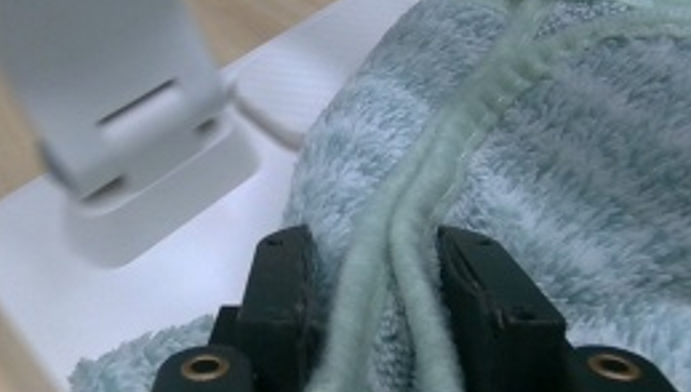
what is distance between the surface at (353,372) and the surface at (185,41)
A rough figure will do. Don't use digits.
eight centimetres
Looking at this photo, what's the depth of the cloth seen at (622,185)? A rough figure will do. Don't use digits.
eleven centimetres
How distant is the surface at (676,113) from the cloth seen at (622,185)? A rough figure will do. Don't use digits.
two centimetres
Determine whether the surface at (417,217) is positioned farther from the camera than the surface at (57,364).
no
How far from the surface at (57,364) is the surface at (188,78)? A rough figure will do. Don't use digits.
seven centimetres
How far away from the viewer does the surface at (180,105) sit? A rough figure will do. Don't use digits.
thirteen centimetres
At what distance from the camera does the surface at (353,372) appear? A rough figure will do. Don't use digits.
eight centimetres
